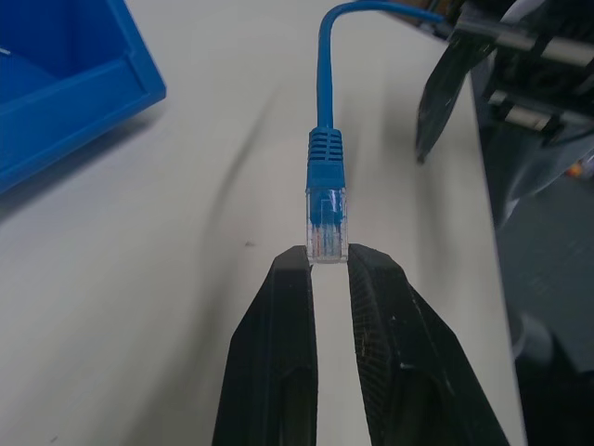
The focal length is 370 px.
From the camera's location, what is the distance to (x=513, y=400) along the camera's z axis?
0.613ft

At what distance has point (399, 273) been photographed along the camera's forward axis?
3.07 inches

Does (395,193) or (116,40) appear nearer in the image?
(116,40)

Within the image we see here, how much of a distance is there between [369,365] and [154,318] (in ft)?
0.37

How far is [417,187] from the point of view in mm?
272

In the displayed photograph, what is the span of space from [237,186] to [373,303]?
0.16 metres

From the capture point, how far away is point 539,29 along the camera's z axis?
14.8cm

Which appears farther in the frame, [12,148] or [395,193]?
[395,193]

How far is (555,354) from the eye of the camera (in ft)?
1.11

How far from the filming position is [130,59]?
18.5 cm

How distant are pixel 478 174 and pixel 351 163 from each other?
13.0cm

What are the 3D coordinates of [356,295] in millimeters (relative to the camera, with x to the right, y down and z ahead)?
(14, 16, 83)

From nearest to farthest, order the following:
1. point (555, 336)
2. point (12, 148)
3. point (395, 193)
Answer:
1. point (12, 148)
2. point (395, 193)
3. point (555, 336)

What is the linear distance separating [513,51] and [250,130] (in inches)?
6.14

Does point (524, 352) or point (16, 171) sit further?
point (524, 352)

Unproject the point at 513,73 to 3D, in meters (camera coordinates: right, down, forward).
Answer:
(0.100, -0.070, 0.167)

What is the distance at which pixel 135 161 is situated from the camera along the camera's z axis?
0.20m

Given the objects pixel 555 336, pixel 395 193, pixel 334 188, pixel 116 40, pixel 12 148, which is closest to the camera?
pixel 334 188

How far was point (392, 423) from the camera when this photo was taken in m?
0.06

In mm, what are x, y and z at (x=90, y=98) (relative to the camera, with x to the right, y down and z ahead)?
(-97, -59, 170)

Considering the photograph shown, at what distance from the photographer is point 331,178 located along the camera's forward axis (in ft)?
0.33

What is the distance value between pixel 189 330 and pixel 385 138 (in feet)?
0.71

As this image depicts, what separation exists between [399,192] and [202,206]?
0.14 m
